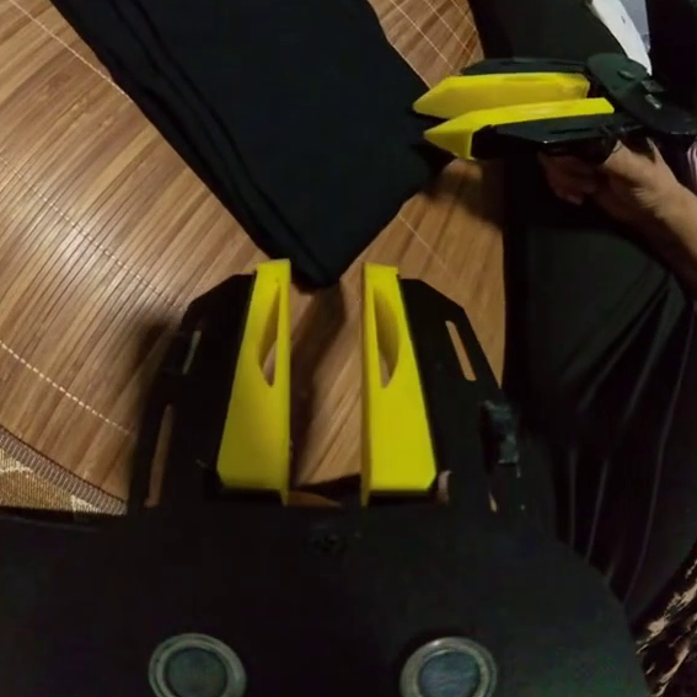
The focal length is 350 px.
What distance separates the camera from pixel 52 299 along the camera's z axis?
0.439 feet

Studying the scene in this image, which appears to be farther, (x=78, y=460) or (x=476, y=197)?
(x=476, y=197)

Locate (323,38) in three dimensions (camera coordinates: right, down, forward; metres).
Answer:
(-0.014, -0.221, 0.184)

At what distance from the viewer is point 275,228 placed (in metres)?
0.190

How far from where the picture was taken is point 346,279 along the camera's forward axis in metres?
0.232

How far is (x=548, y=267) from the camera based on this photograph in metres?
0.319

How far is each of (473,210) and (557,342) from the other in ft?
0.520

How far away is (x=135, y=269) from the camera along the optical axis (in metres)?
0.157

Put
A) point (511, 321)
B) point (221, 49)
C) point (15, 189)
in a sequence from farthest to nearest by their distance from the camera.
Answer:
1. point (511, 321)
2. point (221, 49)
3. point (15, 189)

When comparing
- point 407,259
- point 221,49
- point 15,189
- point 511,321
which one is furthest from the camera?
point 511,321

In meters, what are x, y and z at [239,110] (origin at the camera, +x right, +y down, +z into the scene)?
(-0.064, -0.138, 0.164)

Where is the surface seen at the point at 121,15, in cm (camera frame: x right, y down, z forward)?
(-13.4, -18.7, 10.9)

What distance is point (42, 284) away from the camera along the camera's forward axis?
0.129m

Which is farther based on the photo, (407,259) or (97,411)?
(407,259)

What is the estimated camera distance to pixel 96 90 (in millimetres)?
123

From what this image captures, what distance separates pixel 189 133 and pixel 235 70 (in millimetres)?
54

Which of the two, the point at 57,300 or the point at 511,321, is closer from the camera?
the point at 57,300

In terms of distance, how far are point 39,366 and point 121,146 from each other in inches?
4.94

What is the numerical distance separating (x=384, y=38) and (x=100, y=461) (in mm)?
369

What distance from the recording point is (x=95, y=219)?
140mm

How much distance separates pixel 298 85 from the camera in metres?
0.181

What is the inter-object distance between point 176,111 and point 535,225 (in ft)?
1.132

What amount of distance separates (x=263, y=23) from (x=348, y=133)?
100 mm
